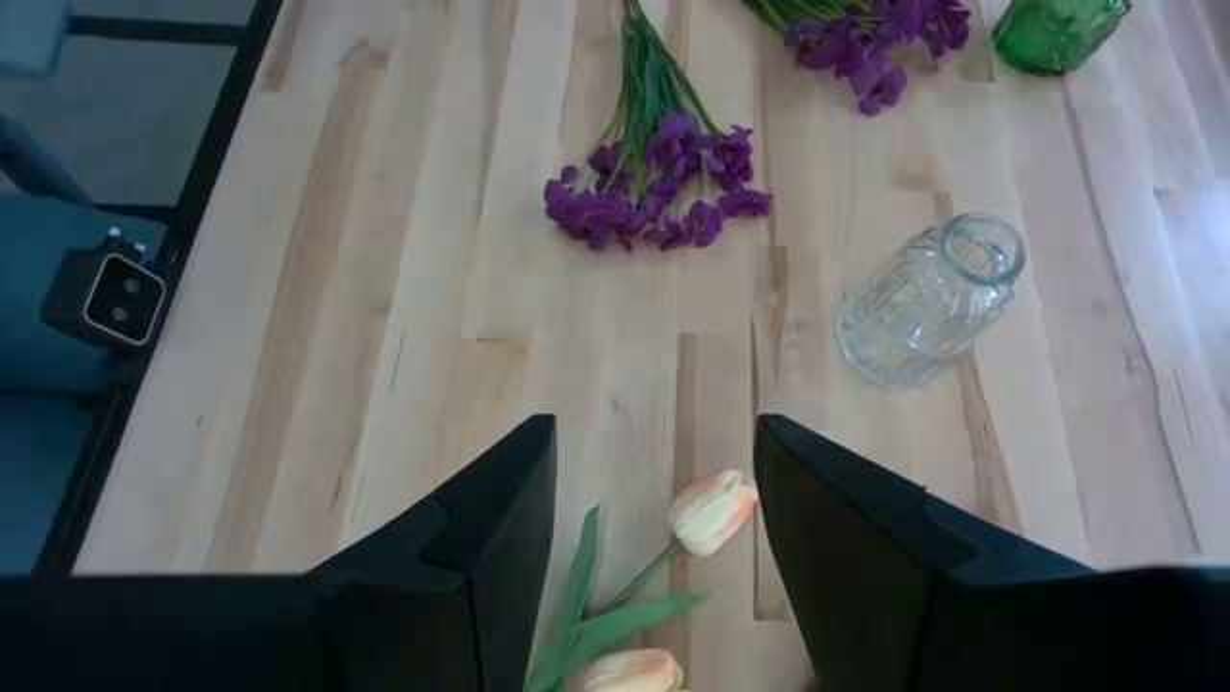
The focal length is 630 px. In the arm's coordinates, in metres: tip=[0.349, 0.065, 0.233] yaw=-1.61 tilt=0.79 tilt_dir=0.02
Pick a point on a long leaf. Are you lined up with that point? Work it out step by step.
Long leaf: pixel (565, 623)
Where the gripper would land if lowered straight down: (658, 564)
Gap right in the image ≈ -0.046 m
Gap up in the image ≈ -0.028 m
Image right, in the arm's axes = (cos(yaw), sin(yaw)) = (cos(-1.61), sin(-1.61)) = (-0.039, -0.999)
Image up, in the arm's axes = (-sin(yaw), cos(yaw)) = (0.999, -0.039)
Move = gap right × image right + gap up × image up = -0.046 × (-0.039, -0.999) + (-0.028) × (0.999, -0.039) = (-0.026, 0.047) m
Target = tip + move = (0.349, 0.065) + (-0.026, 0.047) = (0.323, 0.112) m
Distance to move = √((-0.026)² + 0.047²) = 0.054 m
Lined up (within 0.02 m)? 0.054 ≥ 0.02, so no
